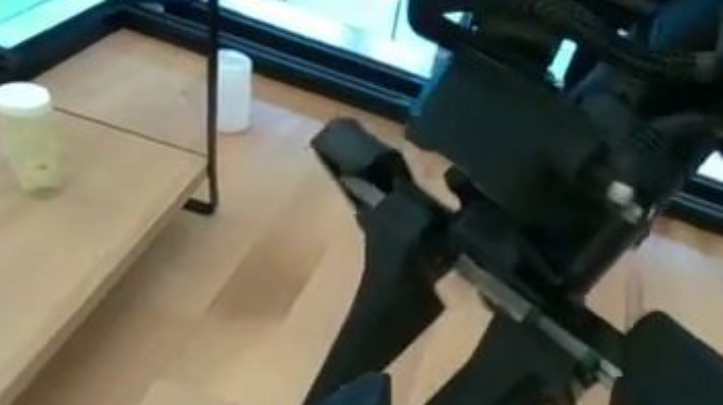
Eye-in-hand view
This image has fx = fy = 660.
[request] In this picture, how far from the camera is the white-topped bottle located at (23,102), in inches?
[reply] Around 13.7 in.
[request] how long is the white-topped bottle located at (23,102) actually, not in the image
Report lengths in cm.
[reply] Estimated 6.7 cm.
